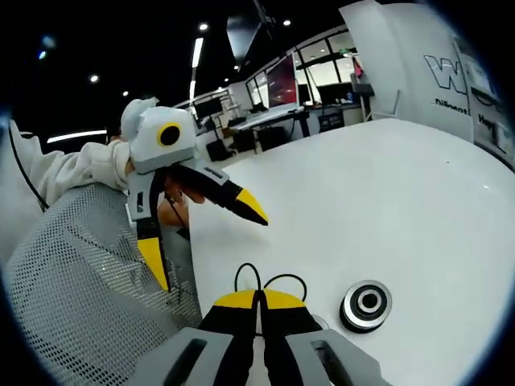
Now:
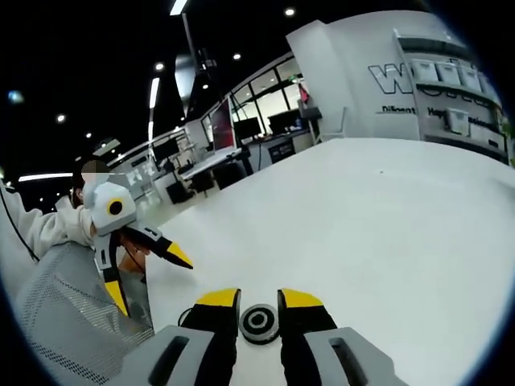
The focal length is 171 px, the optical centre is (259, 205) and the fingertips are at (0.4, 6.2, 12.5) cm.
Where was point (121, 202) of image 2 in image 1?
[179, 127]
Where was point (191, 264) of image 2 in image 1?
[265, 219]
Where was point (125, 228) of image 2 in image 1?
[177, 167]
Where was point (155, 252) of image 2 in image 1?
[214, 201]
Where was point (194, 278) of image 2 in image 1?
[260, 237]
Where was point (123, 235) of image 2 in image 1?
[170, 177]
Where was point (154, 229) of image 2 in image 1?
[218, 170]
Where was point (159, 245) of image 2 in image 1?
[225, 191]
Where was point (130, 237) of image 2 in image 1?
[180, 180]
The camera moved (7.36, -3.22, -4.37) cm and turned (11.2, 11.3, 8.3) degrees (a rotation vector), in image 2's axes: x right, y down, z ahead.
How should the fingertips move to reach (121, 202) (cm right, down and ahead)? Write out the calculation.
In image 1: (179, 127)
Lens distortion: too large to triangulate
Estimated depth ≈ 18.2 cm
Right of the camera ≈ -19.4 cm
Down from the camera ≈ -0.5 cm
Offset = (right, down, depth) − fingertips = (-19.4, -0.5, 18.2) − (0.4, 6.2, 12.5) = (-19.8, -6.7, 5.7) cm
Between the fingers? no
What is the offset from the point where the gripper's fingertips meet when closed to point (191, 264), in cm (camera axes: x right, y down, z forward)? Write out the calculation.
In image 1: (265, 219)
Lens distortion: too large to triangulate
Estimated depth ≈ 22.3 cm
Right of the camera ≈ -9.9 cm
Down from the camera ≈ 8.6 cm
Offset = (right, down, depth) − fingertips = (-9.9, 8.6, 22.3) − (0.4, 6.2, 12.5) = (-10.3, 2.4, 9.8) cm
Between the fingers? no
